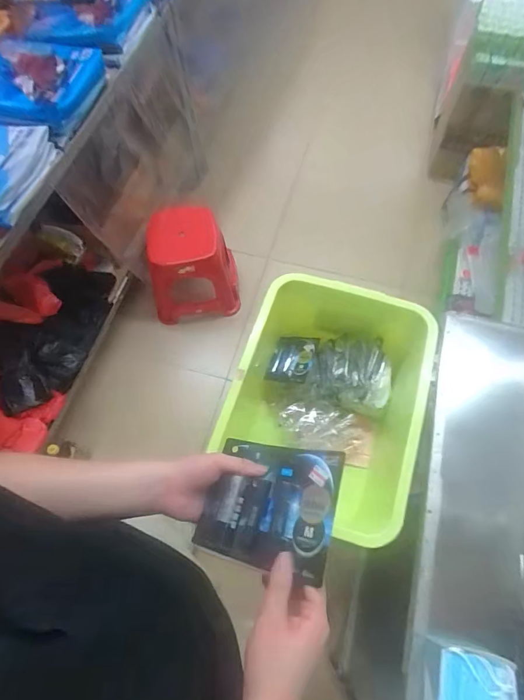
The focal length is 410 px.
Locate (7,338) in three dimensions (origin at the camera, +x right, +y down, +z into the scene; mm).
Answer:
(-807, -38, 1295)

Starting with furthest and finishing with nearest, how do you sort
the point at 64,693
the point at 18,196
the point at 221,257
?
1. the point at 221,257
2. the point at 18,196
3. the point at 64,693

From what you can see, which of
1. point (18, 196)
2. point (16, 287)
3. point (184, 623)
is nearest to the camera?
point (184, 623)

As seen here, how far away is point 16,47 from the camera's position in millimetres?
1156

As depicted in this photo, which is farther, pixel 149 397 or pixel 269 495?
pixel 149 397

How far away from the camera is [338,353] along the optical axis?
99.7cm

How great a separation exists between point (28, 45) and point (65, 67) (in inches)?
6.35

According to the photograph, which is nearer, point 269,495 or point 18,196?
point 269,495

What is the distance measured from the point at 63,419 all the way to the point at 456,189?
2.003 meters

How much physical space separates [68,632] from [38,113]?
3.770ft

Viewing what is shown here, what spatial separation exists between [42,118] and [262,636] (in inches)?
48.45

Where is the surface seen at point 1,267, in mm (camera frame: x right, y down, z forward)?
(-835, -264, 1309)

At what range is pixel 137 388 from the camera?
172.7 centimetres

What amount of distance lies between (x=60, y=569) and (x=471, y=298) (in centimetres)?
157.9

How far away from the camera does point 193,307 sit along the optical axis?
5.469 ft

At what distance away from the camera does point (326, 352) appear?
3.366ft

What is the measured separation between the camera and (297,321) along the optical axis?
1039 mm

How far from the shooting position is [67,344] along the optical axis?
137.6 centimetres

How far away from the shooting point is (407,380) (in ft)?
3.217

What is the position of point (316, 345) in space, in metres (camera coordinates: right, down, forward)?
(0.140, -0.013, 1.052)

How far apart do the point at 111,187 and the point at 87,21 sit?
47.8 centimetres

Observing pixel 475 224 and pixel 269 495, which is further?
pixel 475 224

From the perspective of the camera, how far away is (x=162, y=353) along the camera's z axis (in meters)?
1.741
